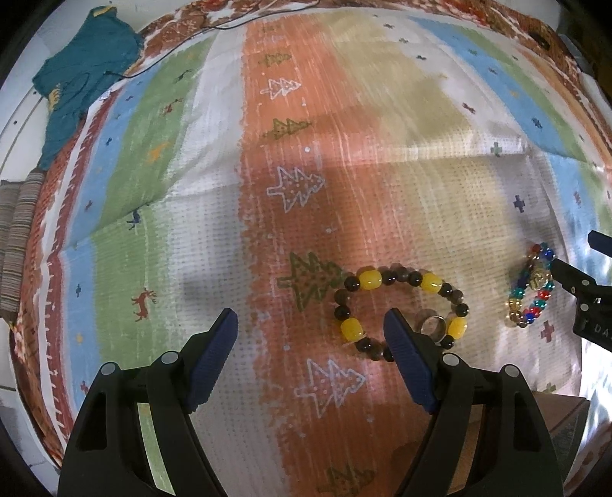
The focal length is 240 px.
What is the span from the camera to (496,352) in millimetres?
120

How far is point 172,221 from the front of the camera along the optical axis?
0.166 meters

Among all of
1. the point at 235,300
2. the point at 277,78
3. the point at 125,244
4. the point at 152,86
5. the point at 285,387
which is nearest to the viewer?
the point at 285,387

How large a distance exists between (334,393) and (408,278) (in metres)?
0.087

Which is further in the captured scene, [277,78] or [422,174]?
[277,78]

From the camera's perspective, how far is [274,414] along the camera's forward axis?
0.120m

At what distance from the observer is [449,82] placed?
0.186 meters

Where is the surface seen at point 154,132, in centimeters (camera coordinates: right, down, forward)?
(-18.6, -14.4, 20.9)

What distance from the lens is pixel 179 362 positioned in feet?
0.223

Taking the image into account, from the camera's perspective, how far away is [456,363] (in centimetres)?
6.6

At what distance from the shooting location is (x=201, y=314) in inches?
5.72

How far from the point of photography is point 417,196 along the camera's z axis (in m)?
0.156

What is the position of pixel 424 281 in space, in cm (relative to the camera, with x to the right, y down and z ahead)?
(7.3, 1.9, 13.8)

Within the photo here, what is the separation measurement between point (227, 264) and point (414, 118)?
0.657 ft

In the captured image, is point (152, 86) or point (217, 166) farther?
point (152, 86)

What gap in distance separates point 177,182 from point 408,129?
20.7cm

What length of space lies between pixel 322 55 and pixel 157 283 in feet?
1.001
